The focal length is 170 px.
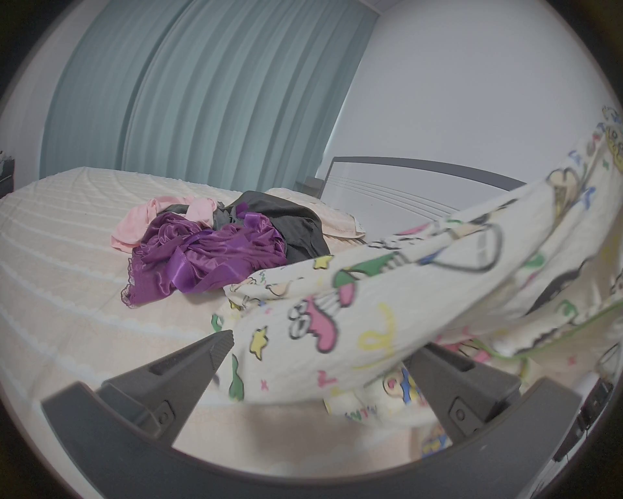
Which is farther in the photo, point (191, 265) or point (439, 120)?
point (439, 120)

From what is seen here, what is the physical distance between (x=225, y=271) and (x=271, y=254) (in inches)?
4.05

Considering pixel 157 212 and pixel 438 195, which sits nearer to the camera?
pixel 157 212

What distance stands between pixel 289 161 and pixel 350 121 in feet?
2.122

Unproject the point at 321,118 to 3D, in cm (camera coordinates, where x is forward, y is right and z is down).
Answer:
(132.4, 9.8, -122.7)

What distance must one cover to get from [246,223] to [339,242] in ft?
1.491

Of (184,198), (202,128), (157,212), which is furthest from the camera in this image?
(202,128)

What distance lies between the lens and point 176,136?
947mm

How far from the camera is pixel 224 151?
115.0 centimetres

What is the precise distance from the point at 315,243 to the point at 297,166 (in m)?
1.347

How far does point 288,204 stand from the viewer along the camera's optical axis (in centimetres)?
45.6

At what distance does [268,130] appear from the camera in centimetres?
119.4

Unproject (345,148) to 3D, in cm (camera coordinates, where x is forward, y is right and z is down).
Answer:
(112.4, 25.8, -74.8)

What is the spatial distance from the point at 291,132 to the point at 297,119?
12.8cm

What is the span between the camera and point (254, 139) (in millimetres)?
1195

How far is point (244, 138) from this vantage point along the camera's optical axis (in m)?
1.158

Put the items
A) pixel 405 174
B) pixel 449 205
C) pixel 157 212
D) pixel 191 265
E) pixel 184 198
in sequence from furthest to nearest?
pixel 405 174, pixel 449 205, pixel 184 198, pixel 157 212, pixel 191 265

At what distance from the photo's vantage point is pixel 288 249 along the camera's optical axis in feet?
1.315

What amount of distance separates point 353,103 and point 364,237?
3.999ft

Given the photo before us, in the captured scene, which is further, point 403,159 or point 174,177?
point 174,177

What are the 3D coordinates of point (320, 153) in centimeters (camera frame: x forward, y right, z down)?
(148.4, 8.8, -92.0)

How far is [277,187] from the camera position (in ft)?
5.084

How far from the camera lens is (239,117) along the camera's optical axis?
3.487 ft
